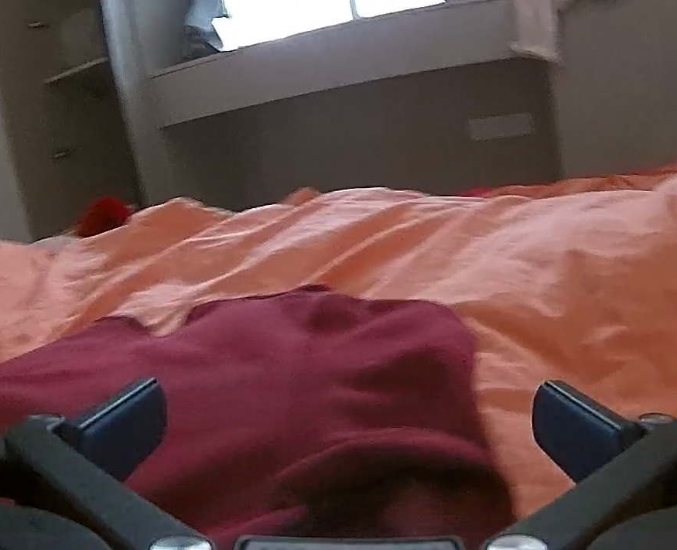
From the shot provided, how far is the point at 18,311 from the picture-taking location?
66.0 centimetres

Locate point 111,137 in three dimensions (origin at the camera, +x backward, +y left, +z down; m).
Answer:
(-2.374, 1.013, -0.605)

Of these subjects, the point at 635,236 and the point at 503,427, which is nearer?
the point at 503,427

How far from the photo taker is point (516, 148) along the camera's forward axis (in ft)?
6.97

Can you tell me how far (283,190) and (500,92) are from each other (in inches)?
38.58

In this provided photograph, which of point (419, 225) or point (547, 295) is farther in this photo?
point (419, 225)

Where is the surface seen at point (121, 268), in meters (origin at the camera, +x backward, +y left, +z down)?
(-0.689, 0.273, -0.007)

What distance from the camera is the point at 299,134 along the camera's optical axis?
7.560 ft

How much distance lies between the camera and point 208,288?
1.743ft

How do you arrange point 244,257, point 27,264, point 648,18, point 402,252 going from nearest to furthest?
point 402,252 < point 244,257 < point 27,264 < point 648,18

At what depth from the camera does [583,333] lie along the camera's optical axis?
0.29 meters

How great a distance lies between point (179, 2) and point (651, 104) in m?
1.76

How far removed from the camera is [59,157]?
2076 millimetres

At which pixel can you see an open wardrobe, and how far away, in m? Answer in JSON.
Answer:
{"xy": [57, 42], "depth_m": 2.037}

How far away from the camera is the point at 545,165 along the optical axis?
6.900ft

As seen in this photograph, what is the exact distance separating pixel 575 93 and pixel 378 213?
1.21 metres

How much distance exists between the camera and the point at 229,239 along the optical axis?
26.14 inches

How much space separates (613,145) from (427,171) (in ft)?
2.74

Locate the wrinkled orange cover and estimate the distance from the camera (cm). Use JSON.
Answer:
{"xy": [653, 289], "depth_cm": 29.3}
